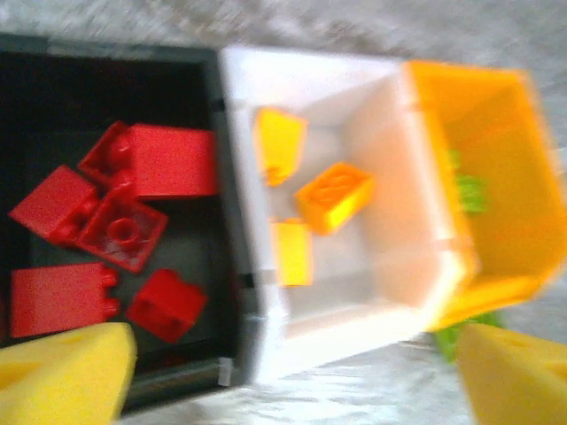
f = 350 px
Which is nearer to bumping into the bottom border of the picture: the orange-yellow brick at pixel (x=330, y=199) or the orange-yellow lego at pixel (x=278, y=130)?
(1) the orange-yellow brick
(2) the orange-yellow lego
1

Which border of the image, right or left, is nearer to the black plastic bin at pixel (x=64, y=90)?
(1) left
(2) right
1

